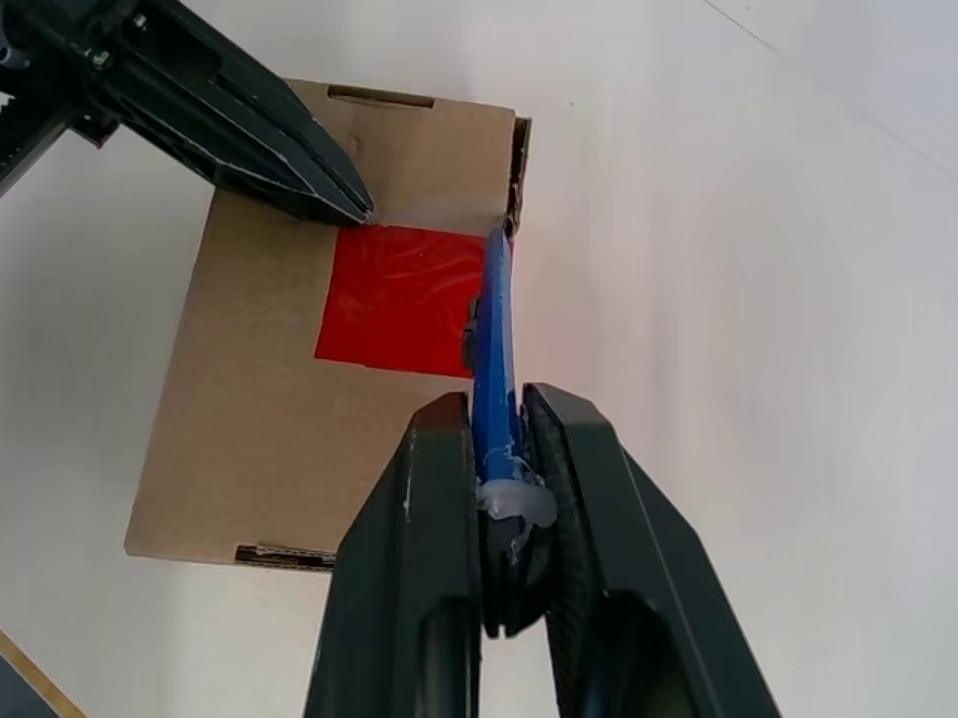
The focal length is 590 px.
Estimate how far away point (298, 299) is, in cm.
15.7
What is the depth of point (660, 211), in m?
0.25
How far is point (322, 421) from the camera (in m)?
0.15
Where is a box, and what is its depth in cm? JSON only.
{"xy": [321, 332], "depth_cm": 15.5}
